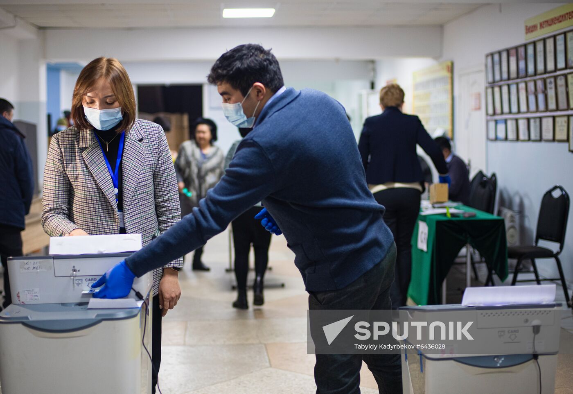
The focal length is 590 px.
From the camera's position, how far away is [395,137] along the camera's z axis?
13.1 feet

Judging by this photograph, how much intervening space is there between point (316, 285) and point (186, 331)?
2528 mm

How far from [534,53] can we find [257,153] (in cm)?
502

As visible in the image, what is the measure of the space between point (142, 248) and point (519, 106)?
212 inches

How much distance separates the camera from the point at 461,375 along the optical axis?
1.79 metres

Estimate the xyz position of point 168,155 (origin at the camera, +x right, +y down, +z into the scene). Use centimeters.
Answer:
(-41, -14, 205)

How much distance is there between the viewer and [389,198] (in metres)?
3.92

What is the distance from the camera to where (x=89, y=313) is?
154cm

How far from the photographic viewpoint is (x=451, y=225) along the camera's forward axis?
13.2ft

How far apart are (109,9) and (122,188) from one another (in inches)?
229

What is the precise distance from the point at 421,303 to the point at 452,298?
0.53 m

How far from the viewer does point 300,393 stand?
294 cm

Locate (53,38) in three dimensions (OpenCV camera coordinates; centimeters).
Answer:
(-326, -222, 832)

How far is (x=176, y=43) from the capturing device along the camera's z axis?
8.38m

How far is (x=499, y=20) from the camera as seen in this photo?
6547 mm

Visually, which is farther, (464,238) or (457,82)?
(457,82)

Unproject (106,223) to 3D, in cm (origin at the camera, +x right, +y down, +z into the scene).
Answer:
(-58, 8, 192)

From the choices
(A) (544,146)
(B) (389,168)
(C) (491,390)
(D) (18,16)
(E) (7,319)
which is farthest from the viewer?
(D) (18,16)

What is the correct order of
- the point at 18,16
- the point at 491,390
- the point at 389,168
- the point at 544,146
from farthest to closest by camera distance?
the point at 18,16
the point at 544,146
the point at 389,168
the point at 491,390

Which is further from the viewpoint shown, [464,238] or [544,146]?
[544,146]

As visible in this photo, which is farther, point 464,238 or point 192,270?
point 192,270

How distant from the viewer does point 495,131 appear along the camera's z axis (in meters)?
6.75

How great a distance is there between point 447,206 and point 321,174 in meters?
2.98
